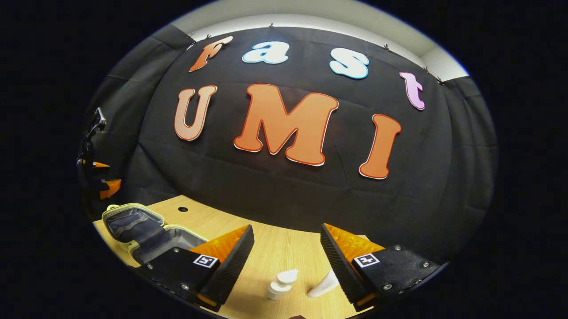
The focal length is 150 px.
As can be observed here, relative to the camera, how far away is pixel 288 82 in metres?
0.51

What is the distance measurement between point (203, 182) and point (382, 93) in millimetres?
976

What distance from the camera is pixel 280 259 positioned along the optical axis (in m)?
0.41

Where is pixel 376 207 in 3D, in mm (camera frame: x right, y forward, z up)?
(434, 553, -237)

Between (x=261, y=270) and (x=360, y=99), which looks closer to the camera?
(x=261, y=270)

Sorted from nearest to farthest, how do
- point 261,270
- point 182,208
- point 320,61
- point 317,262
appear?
point 261,270 < point 317,262 < point 320,61 < point 182,208

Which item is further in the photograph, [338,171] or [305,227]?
[305,227]

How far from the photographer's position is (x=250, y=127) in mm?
533

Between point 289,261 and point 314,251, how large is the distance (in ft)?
0.44

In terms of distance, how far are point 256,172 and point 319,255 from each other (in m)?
0.48

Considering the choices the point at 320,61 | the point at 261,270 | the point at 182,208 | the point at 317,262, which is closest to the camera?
the point at 261,270

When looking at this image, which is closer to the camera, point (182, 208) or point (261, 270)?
point (261, 270)

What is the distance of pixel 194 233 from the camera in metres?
0.34

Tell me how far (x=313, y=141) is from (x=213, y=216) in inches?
23.55

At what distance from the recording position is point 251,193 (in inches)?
23.51

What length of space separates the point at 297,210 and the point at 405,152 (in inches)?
23.71

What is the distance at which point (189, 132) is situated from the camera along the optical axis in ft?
1.83

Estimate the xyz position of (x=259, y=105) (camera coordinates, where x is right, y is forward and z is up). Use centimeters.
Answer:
(-10.4, 51.9, 26.1)

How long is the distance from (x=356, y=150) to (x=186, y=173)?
0.80m

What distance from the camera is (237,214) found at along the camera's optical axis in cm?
64.4

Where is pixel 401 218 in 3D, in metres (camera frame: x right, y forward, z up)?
(0.647, 0.545, -0.352)

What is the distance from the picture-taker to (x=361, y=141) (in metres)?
0.51

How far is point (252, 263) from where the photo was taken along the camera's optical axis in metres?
0.36
